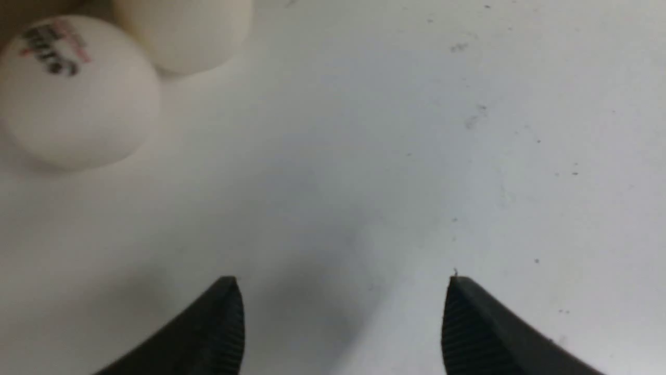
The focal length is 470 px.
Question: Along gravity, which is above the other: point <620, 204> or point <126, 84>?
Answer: It's point <126, 84>.

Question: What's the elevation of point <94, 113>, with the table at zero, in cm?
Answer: It's 3.1 centimetres up.

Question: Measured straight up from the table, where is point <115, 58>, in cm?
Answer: Its height is 3.5 centimetres.

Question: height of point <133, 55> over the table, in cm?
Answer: Its height is 3.2 centimetres.

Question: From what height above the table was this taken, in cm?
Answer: The camera is at 14.4 centimetres.

